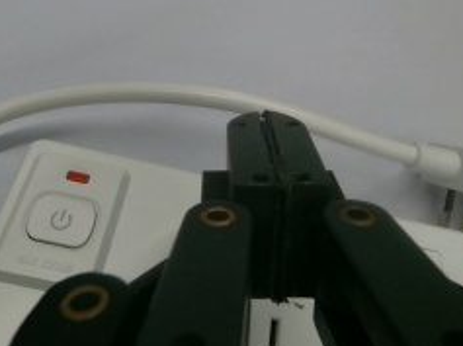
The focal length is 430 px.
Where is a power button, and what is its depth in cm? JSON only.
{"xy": [61, 216], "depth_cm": 12.0}
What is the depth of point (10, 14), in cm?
18.9
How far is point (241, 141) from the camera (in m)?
0.093
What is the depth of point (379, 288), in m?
0.056
